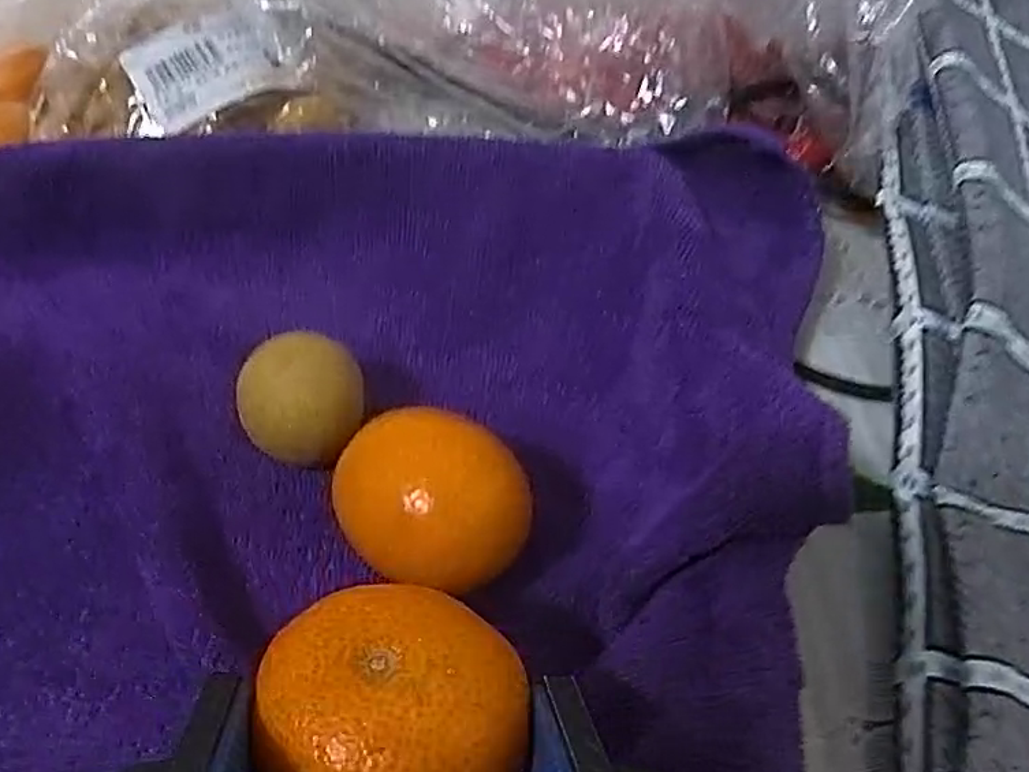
Q1. Of the two sideways gaps around the pale yellow-green round fruit at pixel (299, 396), is the gap to the left border the larger one?
A1. No.

Q2. In a depth map from this camera where larger values mean farther, would the mandarin at pixel (391, 715) have a smaller value than the pale yellow-green round fruit at pixel (299, 396)?
A2. Yes.

